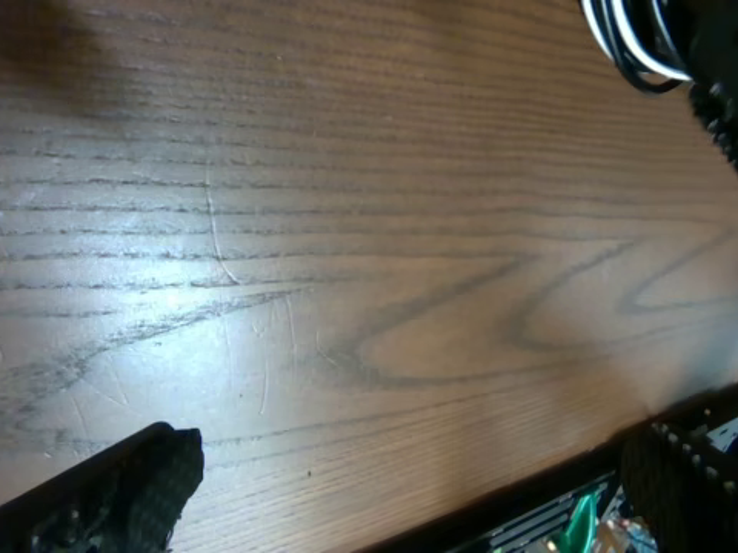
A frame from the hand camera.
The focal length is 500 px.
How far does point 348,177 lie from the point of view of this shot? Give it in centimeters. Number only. 16.9
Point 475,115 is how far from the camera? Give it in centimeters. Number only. 17.8
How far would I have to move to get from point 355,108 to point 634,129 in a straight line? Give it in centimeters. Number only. 14.1
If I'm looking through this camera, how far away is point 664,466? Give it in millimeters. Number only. 89
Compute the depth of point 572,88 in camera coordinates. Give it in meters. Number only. 0.191
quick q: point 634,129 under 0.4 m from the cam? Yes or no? Yes
